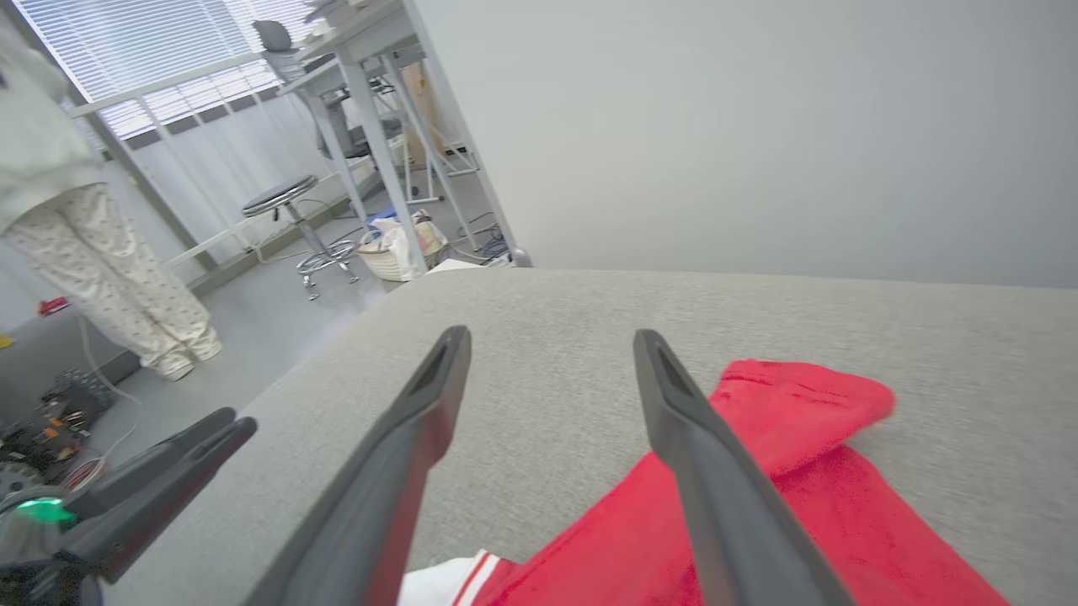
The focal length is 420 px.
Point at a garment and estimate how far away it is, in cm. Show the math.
Location: (80, 241)
Edges: (86, 316), (151, 251)
Span in the image = sqrt((151 - 86)**2 + (316 - 251)**2) = 92 px
Real span ~ 29.7 cm
Distance = focal length * real span / span in the image = 420 * 29.7 / 92 = 135.6 cm
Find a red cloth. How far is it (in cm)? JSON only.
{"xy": [795, 406], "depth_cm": 20.6}
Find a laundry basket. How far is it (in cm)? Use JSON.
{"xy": [380, 259], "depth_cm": 158.1}
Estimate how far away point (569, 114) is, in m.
0.618
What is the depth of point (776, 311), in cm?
32.2
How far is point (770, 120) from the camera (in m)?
0.471
